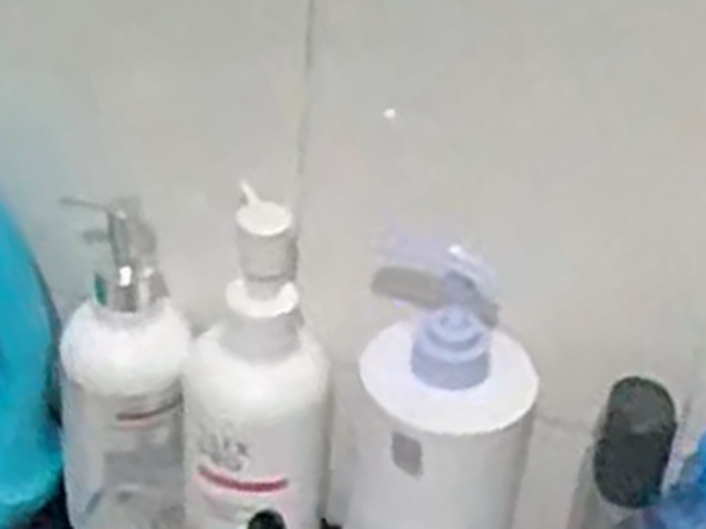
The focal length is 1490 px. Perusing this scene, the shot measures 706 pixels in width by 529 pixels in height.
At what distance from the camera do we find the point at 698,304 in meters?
0.702

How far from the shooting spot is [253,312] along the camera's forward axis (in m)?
0.702

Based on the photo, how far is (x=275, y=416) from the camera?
72.3cm

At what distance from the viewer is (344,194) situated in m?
0.760

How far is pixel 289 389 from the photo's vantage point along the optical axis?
0.718 metres

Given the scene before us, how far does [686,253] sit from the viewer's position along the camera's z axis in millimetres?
700

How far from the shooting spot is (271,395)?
0.719 m

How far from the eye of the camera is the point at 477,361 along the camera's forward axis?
66.8 cm

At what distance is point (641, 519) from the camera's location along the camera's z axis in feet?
2.264
